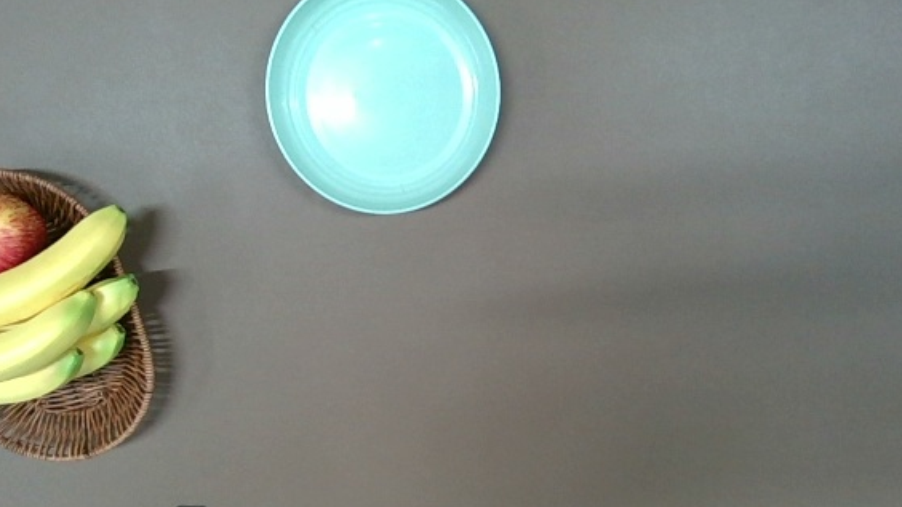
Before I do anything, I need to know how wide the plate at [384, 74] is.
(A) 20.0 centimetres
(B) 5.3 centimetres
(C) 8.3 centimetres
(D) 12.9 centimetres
(A) 20.0 centimetres
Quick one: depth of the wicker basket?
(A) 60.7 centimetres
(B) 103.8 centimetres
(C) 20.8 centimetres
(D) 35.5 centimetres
(A) 60.7 centimetres
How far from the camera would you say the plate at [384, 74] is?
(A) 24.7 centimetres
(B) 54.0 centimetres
(B) 54.0 centimetres
